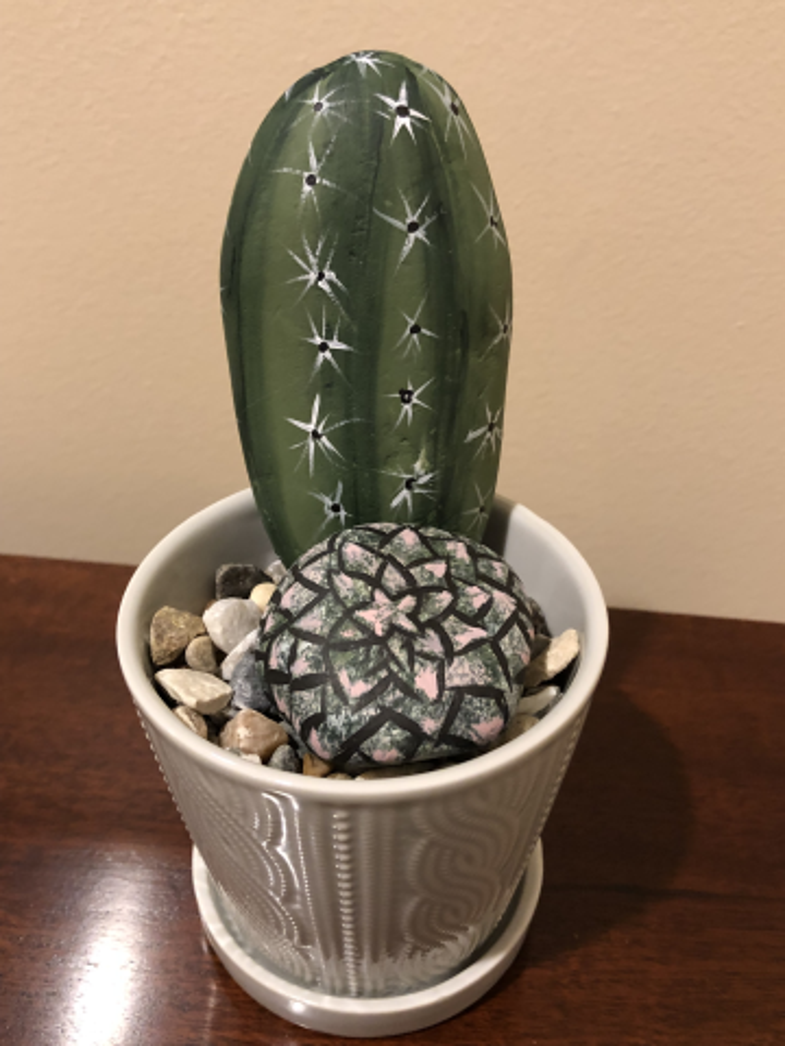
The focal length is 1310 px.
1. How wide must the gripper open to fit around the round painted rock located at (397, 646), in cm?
Roughly 6.6 cm.
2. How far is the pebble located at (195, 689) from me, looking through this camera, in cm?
Roughly 34.1 cm.
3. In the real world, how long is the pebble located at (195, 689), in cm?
Roughly 2.0 cm.
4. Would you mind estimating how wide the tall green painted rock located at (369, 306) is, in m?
Roughly 0.071 m.
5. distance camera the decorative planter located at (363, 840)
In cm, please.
Roughly 30.4 cm.
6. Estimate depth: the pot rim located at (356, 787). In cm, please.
Roughly 29.2 cm.
